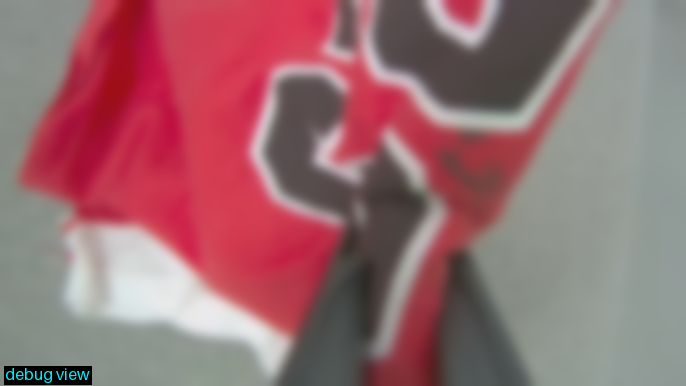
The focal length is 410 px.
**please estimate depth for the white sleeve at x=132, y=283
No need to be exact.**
203 mm

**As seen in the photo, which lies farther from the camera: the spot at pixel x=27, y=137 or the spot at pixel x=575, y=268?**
the spot at pixel x=575, y=268

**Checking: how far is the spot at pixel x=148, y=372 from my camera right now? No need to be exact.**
217 mm

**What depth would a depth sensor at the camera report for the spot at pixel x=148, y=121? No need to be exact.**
184 mm

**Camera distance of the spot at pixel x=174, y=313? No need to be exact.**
208 mm

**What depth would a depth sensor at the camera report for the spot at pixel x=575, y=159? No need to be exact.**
241 mm

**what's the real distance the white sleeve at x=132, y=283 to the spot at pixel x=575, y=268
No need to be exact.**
246 mm

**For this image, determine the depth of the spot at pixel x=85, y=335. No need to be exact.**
214 mm

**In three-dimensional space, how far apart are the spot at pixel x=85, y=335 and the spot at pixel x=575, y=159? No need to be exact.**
287 mm

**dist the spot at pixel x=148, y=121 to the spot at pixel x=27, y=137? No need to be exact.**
68 mm

